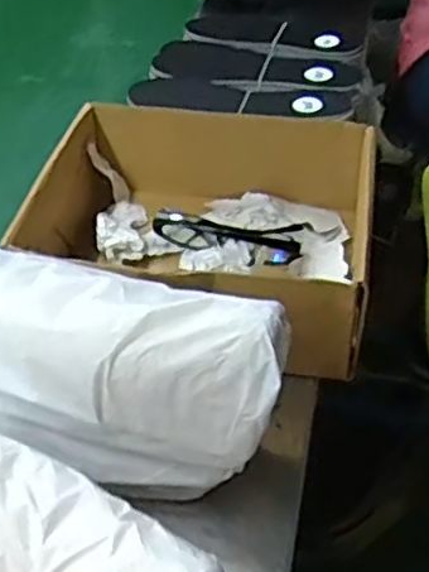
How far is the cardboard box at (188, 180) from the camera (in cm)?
69.5
